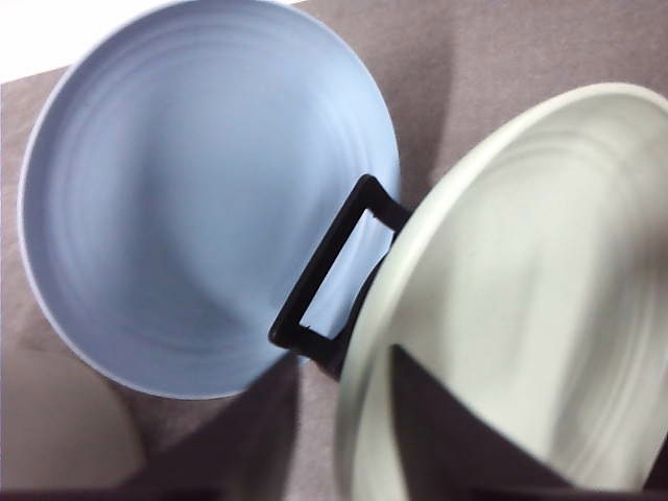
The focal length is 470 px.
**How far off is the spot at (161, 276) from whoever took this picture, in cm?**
It's roughly 23.8 cm from the lens.

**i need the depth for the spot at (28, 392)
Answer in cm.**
Its depth is about 27.3 cm.

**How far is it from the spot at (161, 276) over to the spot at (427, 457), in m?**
Approximately 0.195 m.

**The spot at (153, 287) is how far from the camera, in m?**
It's 0.236 m away.

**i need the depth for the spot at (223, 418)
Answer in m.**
0.087 m.

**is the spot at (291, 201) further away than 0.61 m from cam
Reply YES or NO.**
NO.

